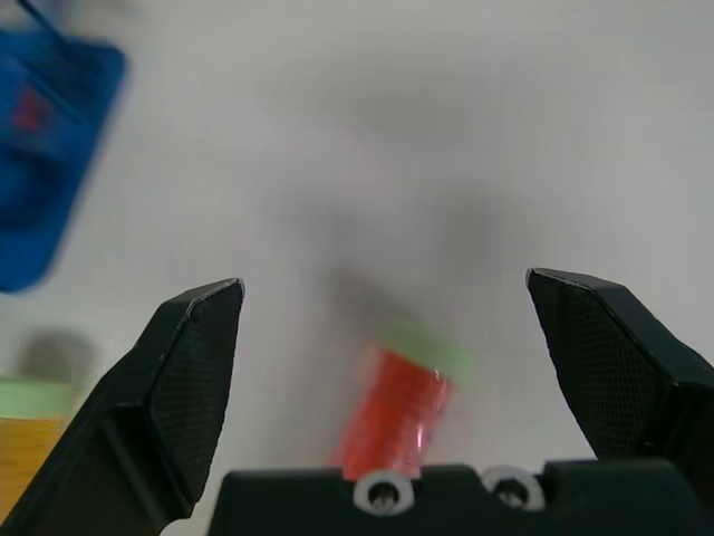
Estimate, in the real 3D scene, the distance from point (657, 447) to point (85, 227). Report lengths in centimetres.
Straight line: 20.7 centimeters.

Estimate how far from the lens point (415, 356) is. Report lengths in centimetres.
Somewhere near 15.0 centimeters.

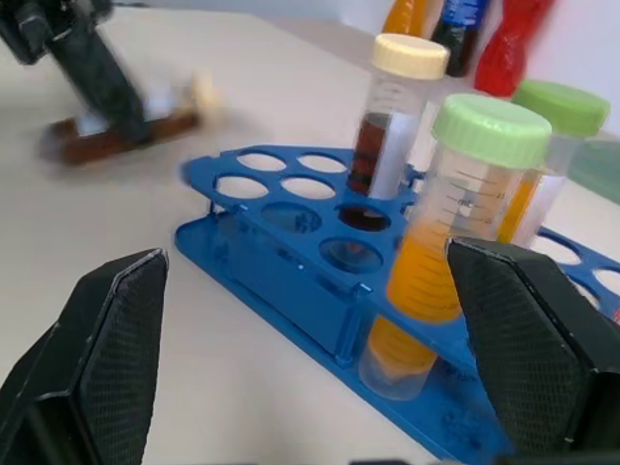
Estimate, in the real 3D scene, the distance from point (182, 212) to point (199, 142). Report lengths in centimetres.
Straight line: 10.6 centimeters.

Estimate how far from the lens point (405, 70) is. Report lengths in centimetres.
Somewhere near 23.1 centimeters.

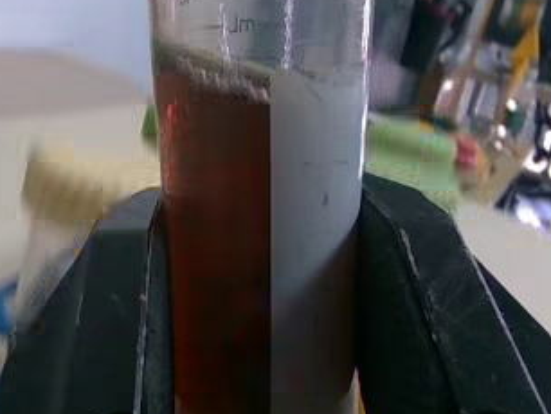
Estimate, in the real 3D scene, the distance from point (436, 170) to point (110, 267). Report lengths in centimetres.
Straight line: 21.5 centimeters.

Estimate how far from the lens point (535, 348) is. Report lengths in centimetres.
Somewhere near 6.8 centimeters.

